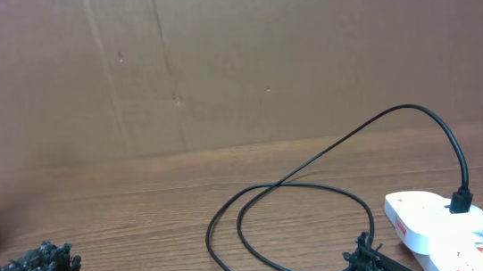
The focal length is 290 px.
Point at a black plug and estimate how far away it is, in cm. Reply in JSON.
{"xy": [461, 201], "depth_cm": 26.2}
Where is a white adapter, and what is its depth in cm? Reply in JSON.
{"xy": [445, 236], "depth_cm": 26.0}
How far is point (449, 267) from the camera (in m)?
0.254
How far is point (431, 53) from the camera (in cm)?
51.7
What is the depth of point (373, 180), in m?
0.435
